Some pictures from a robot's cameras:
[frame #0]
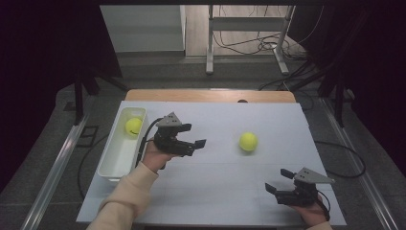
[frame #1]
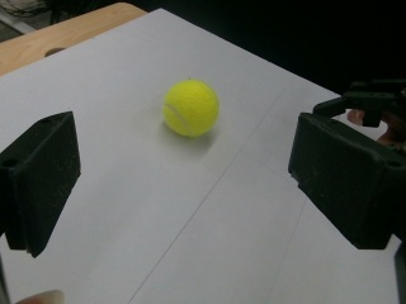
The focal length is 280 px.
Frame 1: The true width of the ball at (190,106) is 6.3 cm.
